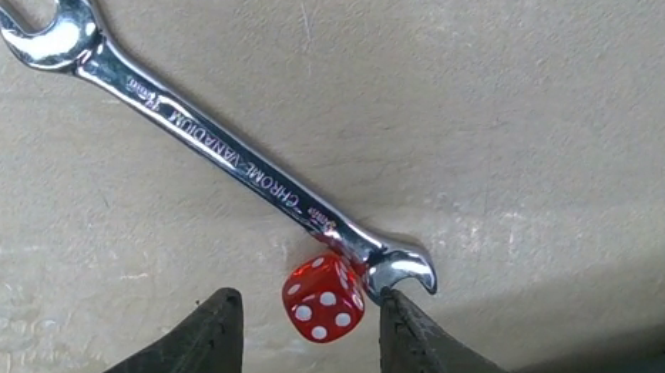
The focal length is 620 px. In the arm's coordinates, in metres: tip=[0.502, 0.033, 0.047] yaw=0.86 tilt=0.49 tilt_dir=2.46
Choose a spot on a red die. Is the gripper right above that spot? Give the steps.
Red die: pixel (323, 298)
Where the gripper would land: (312, 270)
Error right in the image ≈ 0.002 m
Error up in the image ≈ -0.006 m
Image right, in the arm's axes = (cos(yaw), sin(yaw)) = (cos(0.86), sin(0.86)) = (0.652, 0.758)
Image up, in the arm's axes = (-sin(yaw), cos(yaw)) = (-0.758, 0.652)
Move = error right · image right + error up · image up = 0.002 · (0.652, 0.758) + (-0.006) · (-0.758, 0.652) = (0.006, -0.002) m
New position = tip + move = (0.502, 0.033) + (0.006, -0.002) = (0.508, 0.031) m
Distance to move = √(0.006² + (-0.002)²) = 0.006 m
Lined up (within 0.02 m)? 0.006 < 0.02, so yes
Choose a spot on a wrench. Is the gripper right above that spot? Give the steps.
Wrench: pixel (204, 150)
Where the gripper would land: (312, 270)
Error right in the image ≈ -0.029 m
Error up in the image ≈ 0.032 m
Image right, in the arm's axes = (cos(yaw), sin(yaw)) = (cos(0.86), sin(0.86)) = (0.652, 0.758)
Image up, in the arm's axes = (-sin(yaw), cos(yaw)) = (-0.758, 0.652)
Move = error right · image right + error up · image up = -0.029 · (0.652, 0.758) + 0.032 · (-0.758, 0.652) = (-0.043, -0.001) m
New position = tip + move = (0.502, 0.033) + (-0.043, -0.001) = (0.459, 0.032) m
Distance to move = √((-0.043)² + (-0.001)²) = 0.043 m
Lined up (within 0.02 m)? 0.043 ≥ 0.02, so no
